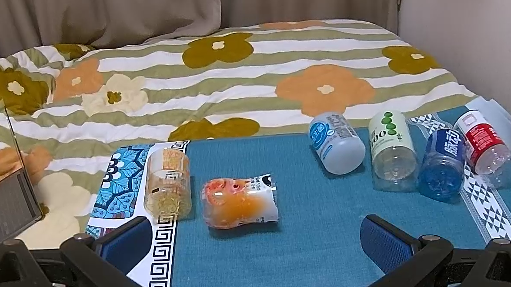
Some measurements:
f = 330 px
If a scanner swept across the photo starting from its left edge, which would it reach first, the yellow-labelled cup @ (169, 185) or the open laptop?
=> The open laptop.
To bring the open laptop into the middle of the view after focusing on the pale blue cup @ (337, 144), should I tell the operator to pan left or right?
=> Left.
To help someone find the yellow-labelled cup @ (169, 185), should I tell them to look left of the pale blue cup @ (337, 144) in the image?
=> Yes.
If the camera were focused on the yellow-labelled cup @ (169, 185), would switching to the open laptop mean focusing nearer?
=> No.
